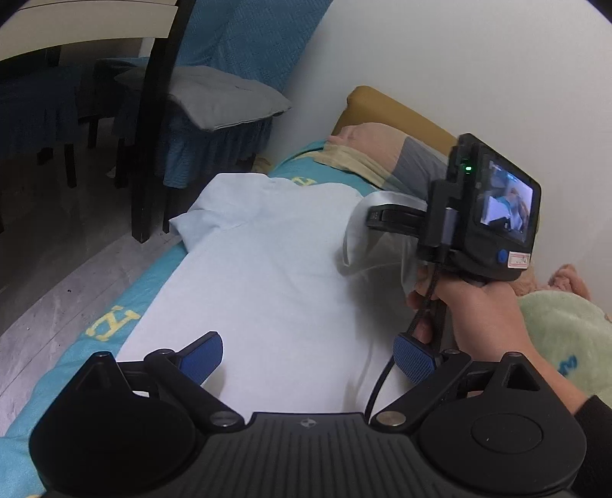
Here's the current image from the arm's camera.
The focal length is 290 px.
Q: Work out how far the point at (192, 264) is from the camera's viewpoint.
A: Around 24.1 cm.
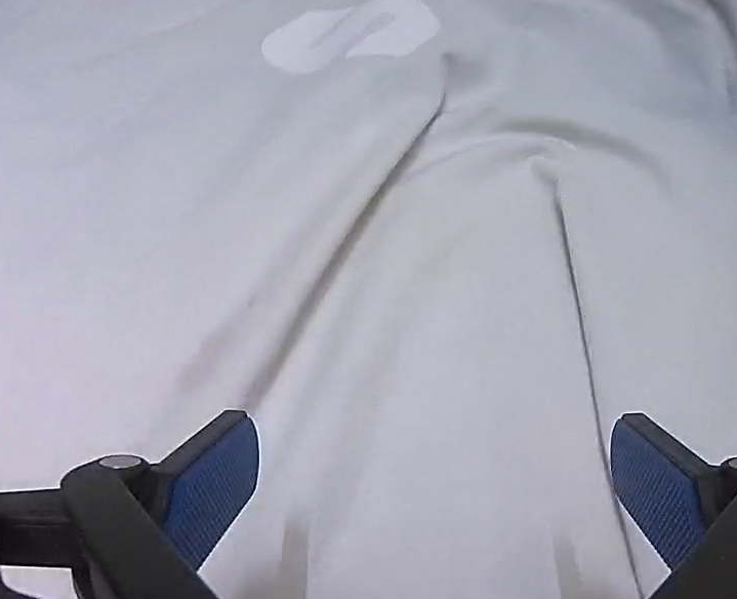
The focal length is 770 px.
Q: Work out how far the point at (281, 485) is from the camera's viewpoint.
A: Around 25.2 cm.
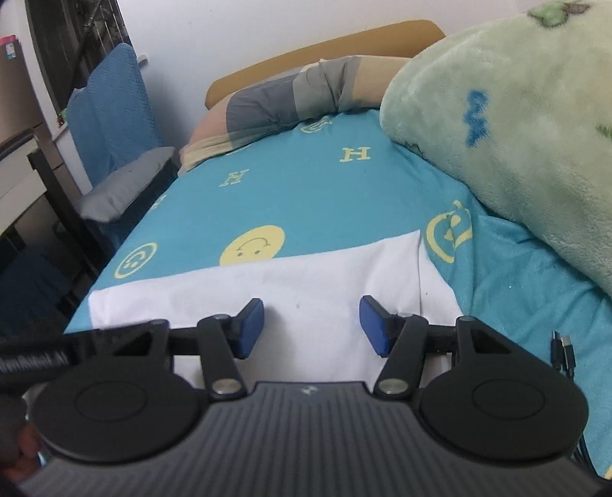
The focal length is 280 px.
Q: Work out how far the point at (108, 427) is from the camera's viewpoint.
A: Around 3.5 cm.
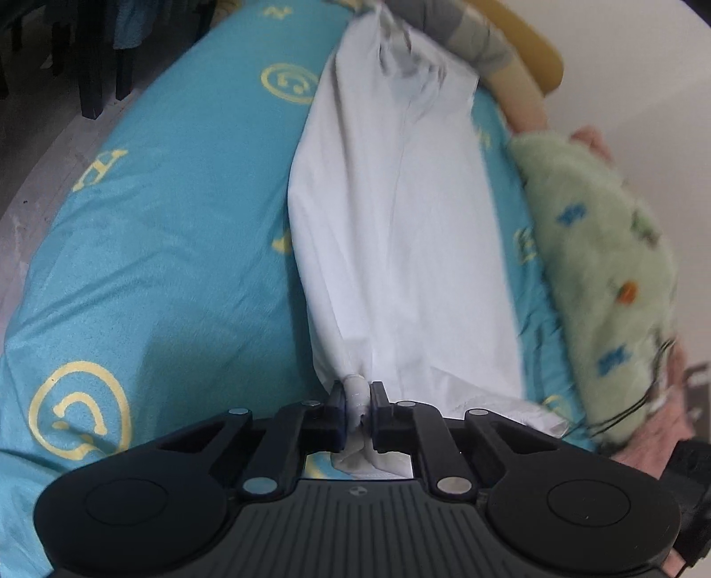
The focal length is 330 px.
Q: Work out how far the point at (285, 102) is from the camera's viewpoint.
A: Around 30.5 cm.
